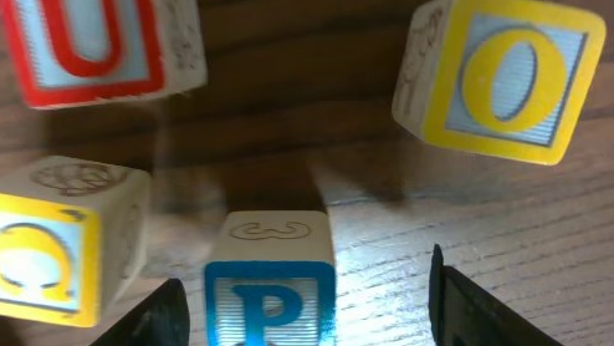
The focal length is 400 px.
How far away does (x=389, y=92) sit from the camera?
107mm

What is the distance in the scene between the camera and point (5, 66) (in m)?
0.10

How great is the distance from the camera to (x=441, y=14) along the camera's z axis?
78mm

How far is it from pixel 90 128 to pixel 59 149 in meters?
0.01

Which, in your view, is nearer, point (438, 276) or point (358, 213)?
point (438, 276)

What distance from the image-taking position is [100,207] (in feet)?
0.28

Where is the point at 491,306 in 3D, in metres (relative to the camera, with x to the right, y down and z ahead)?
(0.034, 0.024, 0.074)

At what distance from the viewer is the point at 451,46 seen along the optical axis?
2.97 inches

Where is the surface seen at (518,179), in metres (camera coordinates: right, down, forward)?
(0.059, 0.002, 0.113)

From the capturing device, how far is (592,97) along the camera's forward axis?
0.11 m

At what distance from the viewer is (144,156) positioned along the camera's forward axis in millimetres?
112

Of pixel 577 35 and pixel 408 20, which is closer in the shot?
pixel 577 35

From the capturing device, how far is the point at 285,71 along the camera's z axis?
0.11 m

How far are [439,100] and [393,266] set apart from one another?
0.06 m

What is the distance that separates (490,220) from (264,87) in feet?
0.24

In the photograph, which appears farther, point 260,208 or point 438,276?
point 260,208

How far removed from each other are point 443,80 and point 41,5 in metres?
0.08

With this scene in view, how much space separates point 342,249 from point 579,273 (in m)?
0.07

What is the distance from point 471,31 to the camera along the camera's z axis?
7.5cm

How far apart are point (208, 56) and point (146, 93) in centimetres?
3.1

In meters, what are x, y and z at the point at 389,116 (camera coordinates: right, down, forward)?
(0.022, -0.015, 0.109)
